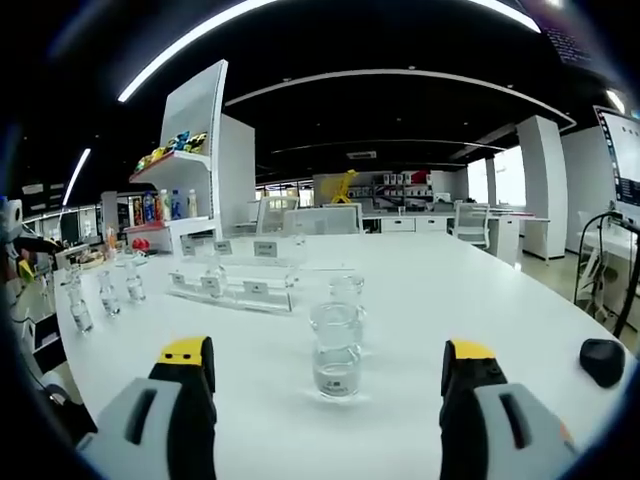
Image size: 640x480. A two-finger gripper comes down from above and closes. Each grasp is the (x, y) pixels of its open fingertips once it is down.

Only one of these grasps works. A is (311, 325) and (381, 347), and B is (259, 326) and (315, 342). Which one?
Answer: A

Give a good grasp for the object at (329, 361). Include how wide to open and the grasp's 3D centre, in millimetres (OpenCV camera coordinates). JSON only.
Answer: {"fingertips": [[301, 344], [373, 341]], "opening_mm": 59, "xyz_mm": [7, 84, 157]}

